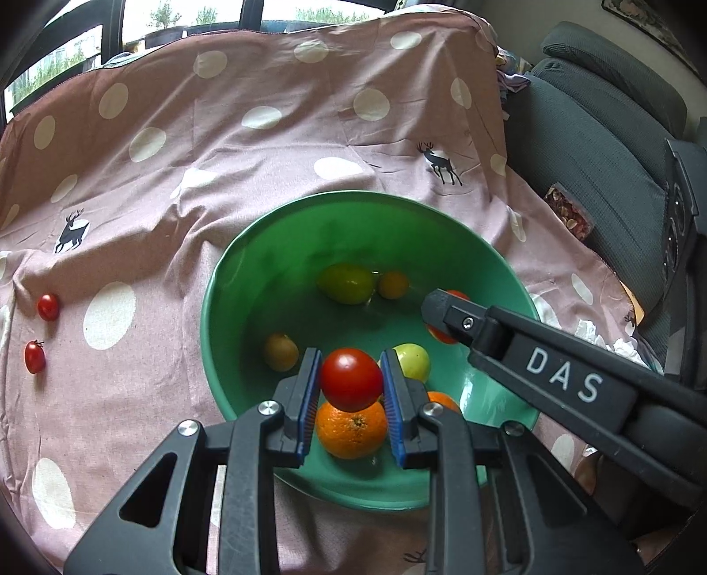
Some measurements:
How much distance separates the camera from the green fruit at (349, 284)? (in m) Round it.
0.21 m

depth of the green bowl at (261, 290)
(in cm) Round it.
18 cm

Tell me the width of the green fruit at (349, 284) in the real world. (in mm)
31 mm

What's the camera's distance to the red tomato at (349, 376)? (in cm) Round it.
10 cm

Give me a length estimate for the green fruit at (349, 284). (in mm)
44 mm

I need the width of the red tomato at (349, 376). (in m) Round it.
0.03 m

